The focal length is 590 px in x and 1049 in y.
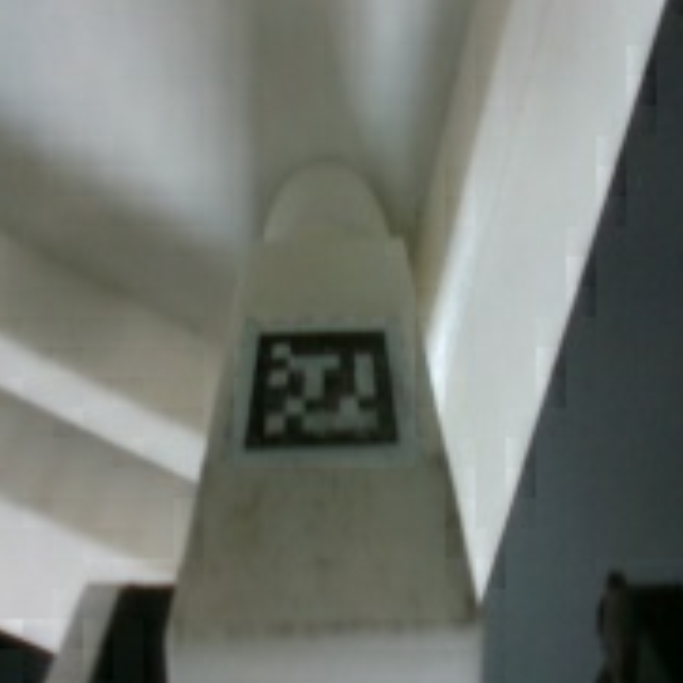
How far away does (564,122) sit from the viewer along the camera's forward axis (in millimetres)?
113

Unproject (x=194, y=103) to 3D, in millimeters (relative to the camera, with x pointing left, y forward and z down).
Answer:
(34, 138, -31)

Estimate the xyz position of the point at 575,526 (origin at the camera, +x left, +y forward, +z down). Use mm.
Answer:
(-67, 169, 30)

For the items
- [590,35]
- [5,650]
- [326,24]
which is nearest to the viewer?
[590,35]

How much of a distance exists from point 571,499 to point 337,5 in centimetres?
10.0

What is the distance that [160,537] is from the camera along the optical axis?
0.143m

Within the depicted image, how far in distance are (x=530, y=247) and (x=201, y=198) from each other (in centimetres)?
7.6

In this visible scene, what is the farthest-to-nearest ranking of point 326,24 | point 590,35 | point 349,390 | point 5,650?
point 5,650 > point 326,24 > point 590,35 > point 349,390

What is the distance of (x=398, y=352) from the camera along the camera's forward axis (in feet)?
0.298

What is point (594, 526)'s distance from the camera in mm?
169

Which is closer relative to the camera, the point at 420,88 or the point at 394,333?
the point at 394,333

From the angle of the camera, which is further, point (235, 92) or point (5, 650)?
point (5, 650)

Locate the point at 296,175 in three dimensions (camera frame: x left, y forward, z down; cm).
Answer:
(1.1, 14.0, -2.2)

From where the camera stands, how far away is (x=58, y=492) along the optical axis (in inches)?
5.51

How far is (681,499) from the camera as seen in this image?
0.167 meters

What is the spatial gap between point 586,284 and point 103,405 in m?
0.117

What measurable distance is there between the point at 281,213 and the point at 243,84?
0.74 inches

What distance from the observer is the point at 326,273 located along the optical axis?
0.346ft

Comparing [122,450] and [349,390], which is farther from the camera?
[122,450]

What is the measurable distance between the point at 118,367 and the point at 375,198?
0.062 meters

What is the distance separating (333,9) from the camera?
0.437 ft

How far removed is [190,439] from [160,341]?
21mm

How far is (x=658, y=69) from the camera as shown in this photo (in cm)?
13.9
